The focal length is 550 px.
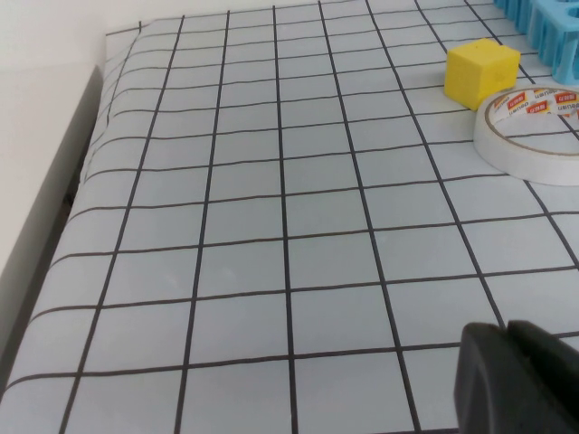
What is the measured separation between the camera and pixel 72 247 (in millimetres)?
329

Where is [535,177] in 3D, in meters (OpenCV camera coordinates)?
(0.149, -0.027, 0.338)

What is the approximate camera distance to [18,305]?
401mm

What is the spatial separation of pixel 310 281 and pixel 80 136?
0.372 m

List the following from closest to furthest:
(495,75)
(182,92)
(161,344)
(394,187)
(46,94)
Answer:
1. (161,344)
2. (394,187)
3. (495,75)
4. (182,92)
5. (46,94)

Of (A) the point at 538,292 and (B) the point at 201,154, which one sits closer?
(A) the point at 538,292

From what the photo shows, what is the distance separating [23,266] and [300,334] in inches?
10.19

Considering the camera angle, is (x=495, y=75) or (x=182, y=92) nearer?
(x=495, y=75)

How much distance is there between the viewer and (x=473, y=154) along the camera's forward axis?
368 millimetres

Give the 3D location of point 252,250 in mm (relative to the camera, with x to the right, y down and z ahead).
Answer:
(-22, 16, 311)

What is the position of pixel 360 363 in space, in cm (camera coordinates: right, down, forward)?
(3.1, 6.4, 24.9)

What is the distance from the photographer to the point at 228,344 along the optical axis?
262 mm

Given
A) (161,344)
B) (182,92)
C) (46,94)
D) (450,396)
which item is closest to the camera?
(450,396)

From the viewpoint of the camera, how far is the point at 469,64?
15.44 inches

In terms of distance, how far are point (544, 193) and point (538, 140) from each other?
60mm

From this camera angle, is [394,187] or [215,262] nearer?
[215,262]

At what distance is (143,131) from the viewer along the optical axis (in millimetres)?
428

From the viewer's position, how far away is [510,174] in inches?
13.65

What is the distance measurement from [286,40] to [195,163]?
21.9cm

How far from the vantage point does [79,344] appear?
0.887 feet

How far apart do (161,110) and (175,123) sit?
0.090 ft

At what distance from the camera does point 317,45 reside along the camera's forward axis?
527mm

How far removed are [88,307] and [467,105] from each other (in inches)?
11.72
